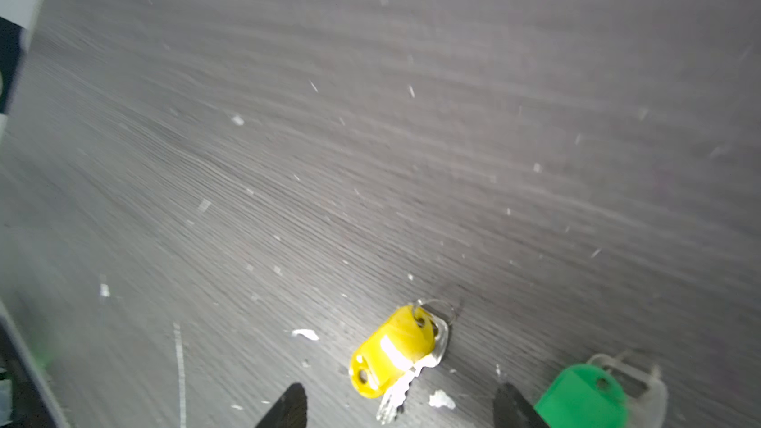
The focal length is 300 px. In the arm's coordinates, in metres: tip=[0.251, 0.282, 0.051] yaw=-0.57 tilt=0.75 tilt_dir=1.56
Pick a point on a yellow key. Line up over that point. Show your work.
Yellow key: pixel (402, 341)
Spot straight below the gripper: (438, 364)
Gap right in the image: about -0.013 m
Gap up in the image: about 0.009 m
Image right, in the arm's axes = (cos(yaw), sin(yaw)) = (cos(-0.57), sin(-0.57)) = (0.842, -0.540)
Image up, in the arm's axes = (-sin(yaw), cos(yaw)) = (0.540, 0.842)
Move = gap right * image right + gap up * image up = -0.013 * (0.842, -0.540) + 0.009 * (0.540, 0.842) = (-0.006, 0.015) m
Target = tip + move = (0.251, 0.282) + (-0.006, 0.015) = (0.245, 0.297) m
Distance to move = sqrt((-0.006)^2 + 0.015^2) = 0.016 m
Already lined up (within 0.02 m)? 0.016 < 0.02, so yes
